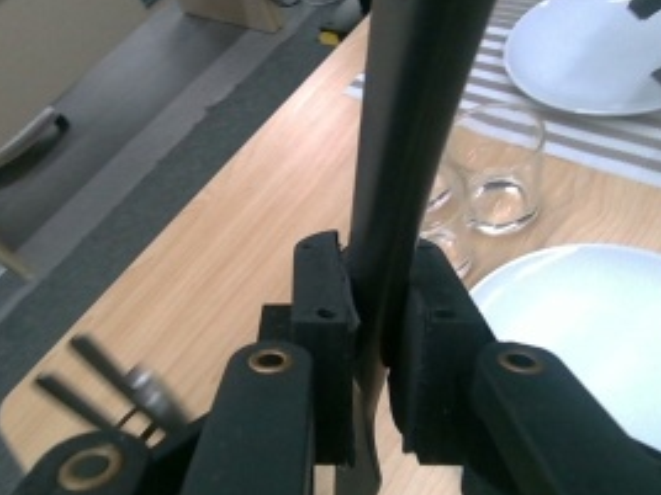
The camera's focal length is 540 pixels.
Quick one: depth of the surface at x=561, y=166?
It's roughly 46.7 cm from the lens.
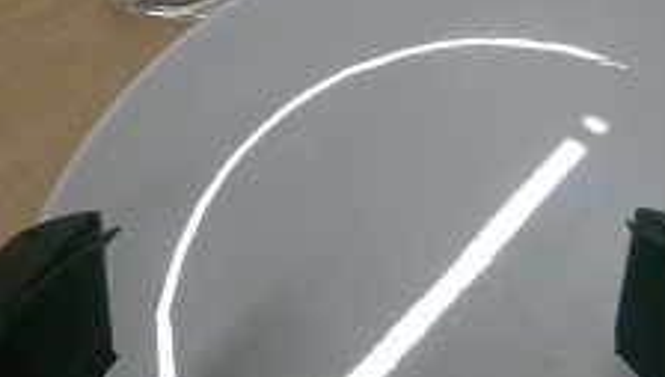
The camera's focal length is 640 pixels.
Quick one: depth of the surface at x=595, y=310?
It's roughly 12.4 cm from the lens.
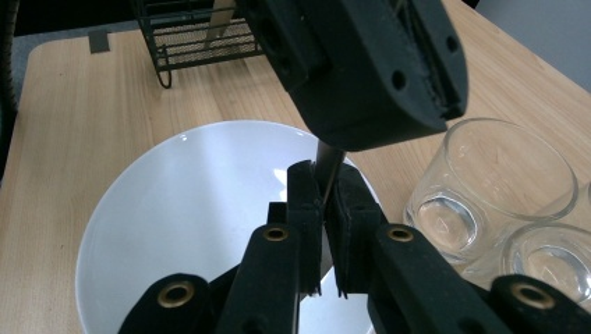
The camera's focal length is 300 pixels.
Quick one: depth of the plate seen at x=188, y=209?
It's roughly 22.7 cm from the lens.
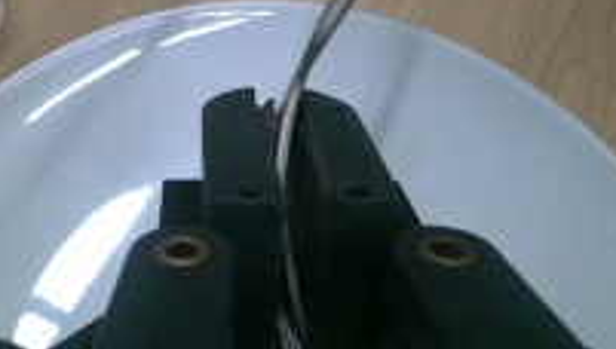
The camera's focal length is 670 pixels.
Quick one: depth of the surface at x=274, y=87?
It's roughly 17.9 cm from the lens.
